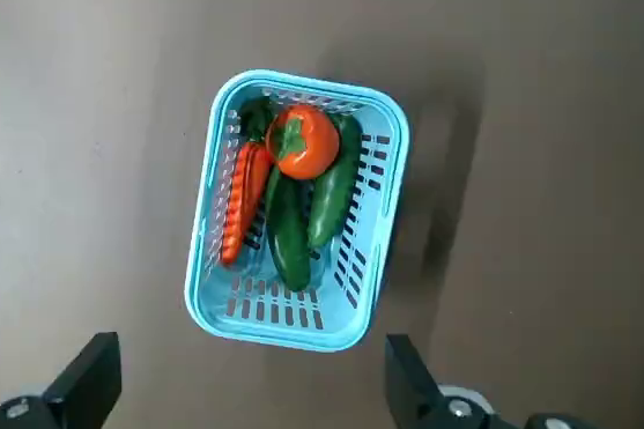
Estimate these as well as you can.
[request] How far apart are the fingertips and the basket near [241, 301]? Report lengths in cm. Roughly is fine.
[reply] 38 cm
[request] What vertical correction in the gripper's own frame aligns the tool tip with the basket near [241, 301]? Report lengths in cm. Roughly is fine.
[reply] down: 13 cm
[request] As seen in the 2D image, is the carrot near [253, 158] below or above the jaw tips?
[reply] above
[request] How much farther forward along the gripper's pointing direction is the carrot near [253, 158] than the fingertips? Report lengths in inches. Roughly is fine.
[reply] 16 in
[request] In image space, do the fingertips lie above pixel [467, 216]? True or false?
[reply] false
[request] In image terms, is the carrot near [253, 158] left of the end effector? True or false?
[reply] true
